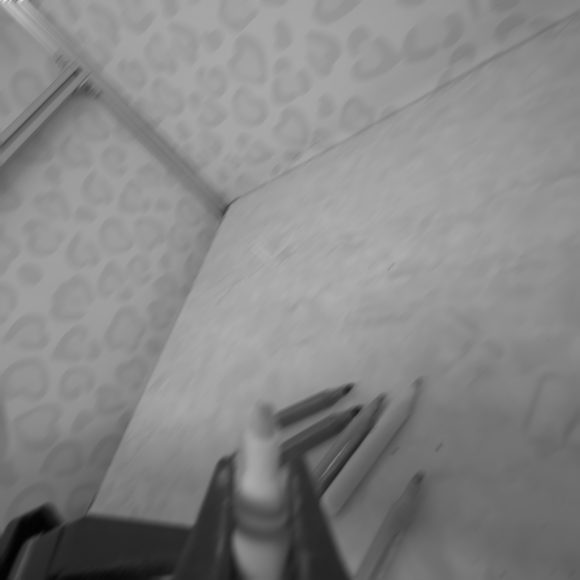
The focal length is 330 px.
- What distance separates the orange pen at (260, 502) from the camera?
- 7.3 cm.
